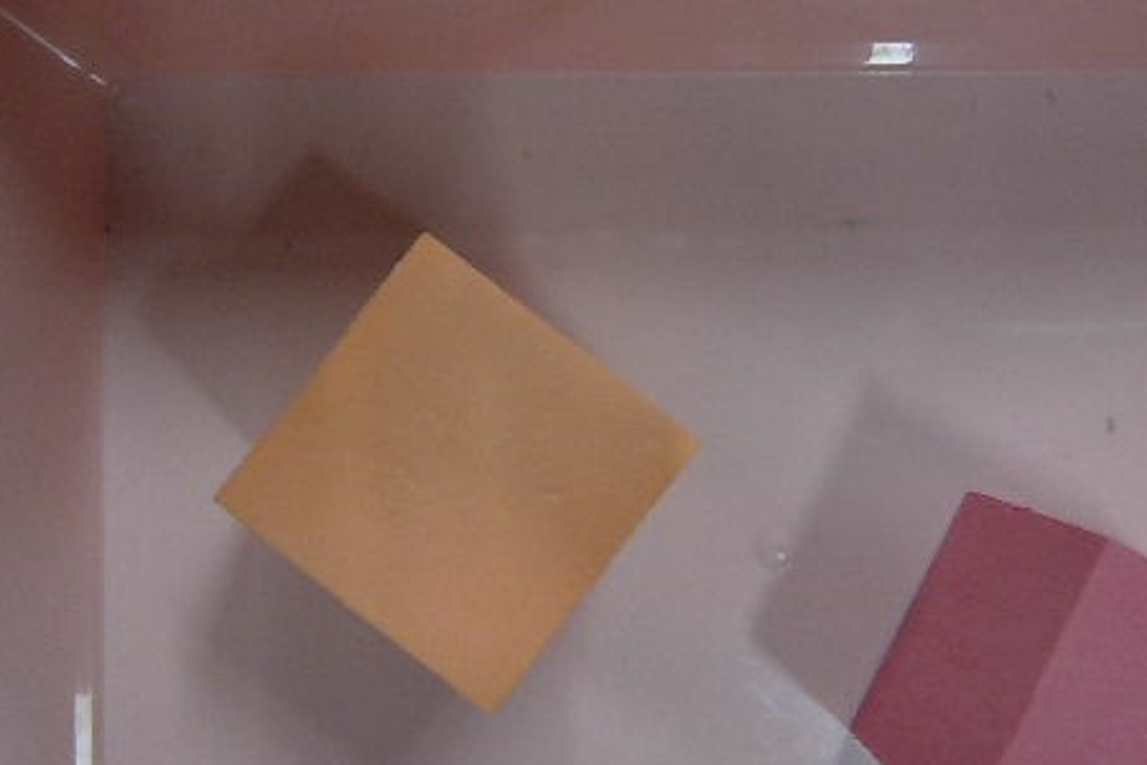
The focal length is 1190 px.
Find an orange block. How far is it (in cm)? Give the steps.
Location: (465, 467)
Edges: (322, 366), (596, 579)
Size in pixels = √((596 − 322)² + (579 − 366)²) = 347 px
Physical size ≈ 6.2 cm
Depth = focal length × physical size ÷ size in pixels = 1190 × 6.2 ÷ 347 = 21.3 cm
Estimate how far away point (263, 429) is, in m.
0.268
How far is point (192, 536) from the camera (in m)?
0.266
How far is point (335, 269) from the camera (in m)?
0.271
